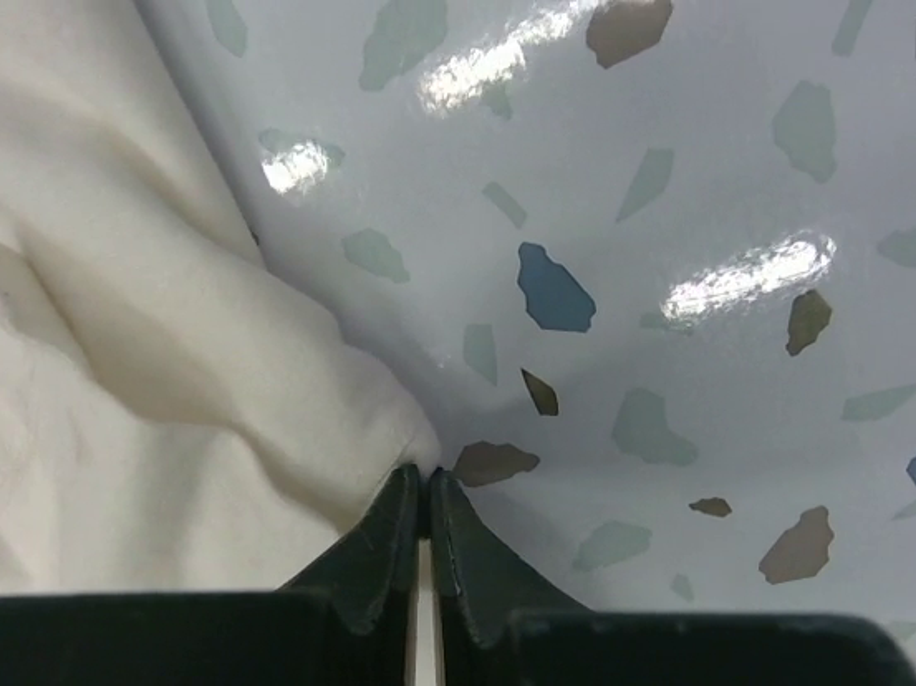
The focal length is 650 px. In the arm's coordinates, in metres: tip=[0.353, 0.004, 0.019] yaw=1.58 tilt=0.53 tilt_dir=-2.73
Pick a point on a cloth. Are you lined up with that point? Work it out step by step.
Cloth: pixel (125, 410)
Spot straight below the gripper: (434, 465)
Offset right in the image ≈ -0.072 m
Offset up in the image ≈ 0.014 m
Image right, in the arm's axes = (cos(yaw), sin(yaw)) = (cos(1.58), sin(1.58)) = (-0.009, 1.000)
Image up, in the arm's axes = (-sin(yaw), cos(yaw)) = (-1.000, -0.009)
Move = offset right * image right + offset up * image up = -0.072 * (-0.009, 1.000) + 0.014 * (-1.000, -0.009) = (-0.013, -0.072) m
Target = tip + move = (0.353, 0.004) + (-0.013, -0.072) = (0.340, -0.068) m
Distance to move = sqrt((-0.013)^2 + (-0.072)^2) = 0.073 m
Lined up (within 0.02 m)? 0.073 >= 0.02, so no
